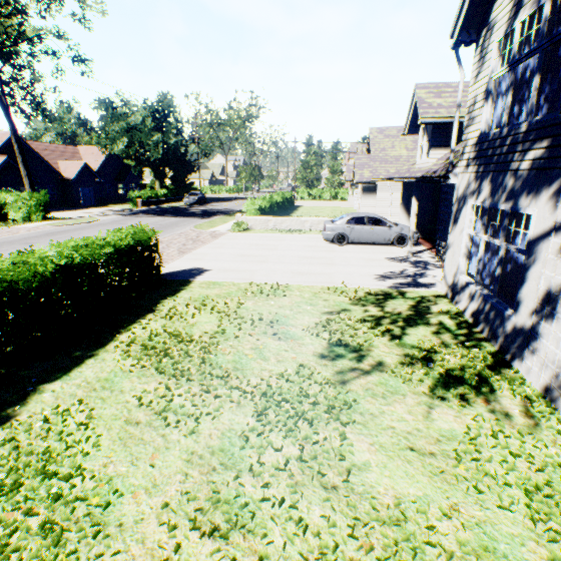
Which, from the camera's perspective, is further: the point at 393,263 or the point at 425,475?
the point at 393,263

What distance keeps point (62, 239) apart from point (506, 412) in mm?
21240

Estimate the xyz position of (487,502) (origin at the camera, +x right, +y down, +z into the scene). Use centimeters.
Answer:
(224, 239, 347)

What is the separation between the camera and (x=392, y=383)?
549cm

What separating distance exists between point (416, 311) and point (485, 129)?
469 centimetres

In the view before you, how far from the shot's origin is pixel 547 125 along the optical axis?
5086mm

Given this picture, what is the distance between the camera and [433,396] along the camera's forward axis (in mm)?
5066

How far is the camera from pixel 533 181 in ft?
17.8

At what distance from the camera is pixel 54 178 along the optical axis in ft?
125

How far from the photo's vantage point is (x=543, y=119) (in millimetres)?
5163

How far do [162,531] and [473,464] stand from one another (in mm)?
3591

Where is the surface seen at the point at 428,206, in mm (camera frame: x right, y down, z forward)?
(8614, -4317, 18272)

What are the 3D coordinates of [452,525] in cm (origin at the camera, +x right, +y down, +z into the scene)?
(174, 246, 326)

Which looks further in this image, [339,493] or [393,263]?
[393,263]

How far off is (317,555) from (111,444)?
9.48 ft

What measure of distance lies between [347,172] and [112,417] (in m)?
45.0

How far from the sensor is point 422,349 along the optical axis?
21.5 feet

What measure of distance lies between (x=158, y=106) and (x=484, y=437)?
51097mm

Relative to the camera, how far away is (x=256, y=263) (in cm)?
1313

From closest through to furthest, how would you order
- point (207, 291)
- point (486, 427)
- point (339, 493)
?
point (339, 493) < point (486, 427) < point (207, 291)

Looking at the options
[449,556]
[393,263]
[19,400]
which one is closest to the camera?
[449,556]

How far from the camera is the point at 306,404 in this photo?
5015 mm

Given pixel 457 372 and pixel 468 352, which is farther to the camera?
pixel 468 352
